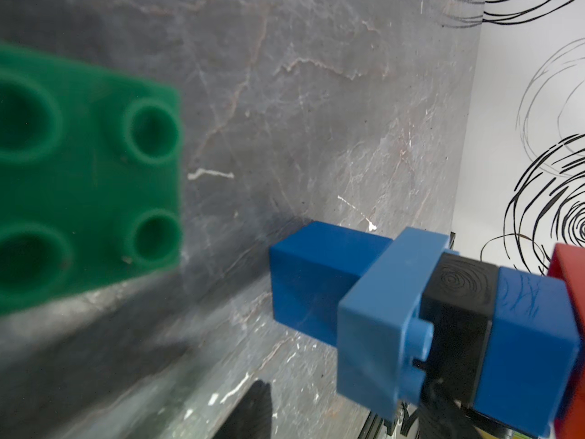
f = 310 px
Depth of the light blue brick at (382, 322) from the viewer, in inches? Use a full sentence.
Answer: In this image, the depth of the light blue brick at (382, 322) is roughly 3.0 inches.
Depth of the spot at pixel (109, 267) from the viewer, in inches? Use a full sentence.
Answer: In this image, the depth of the spot at pixel (109, 267) is roughly 2.1 inches.
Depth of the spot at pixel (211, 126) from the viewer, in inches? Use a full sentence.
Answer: In this image, the depth of the spot at pixel (211, 126) is roughly 3.5 inches.
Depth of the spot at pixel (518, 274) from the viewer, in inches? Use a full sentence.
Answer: In this image, the depth of the spot at pixel (518, 274) is roughly 3.4 inches.
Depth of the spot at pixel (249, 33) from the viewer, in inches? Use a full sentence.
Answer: In this image, the depth of the spot at pixel (249, 33) is roughly 3.6 inches.
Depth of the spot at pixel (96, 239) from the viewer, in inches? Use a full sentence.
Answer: In this image, the depth of the spot at pixel (96, 239) is roughly 2.0 inches.
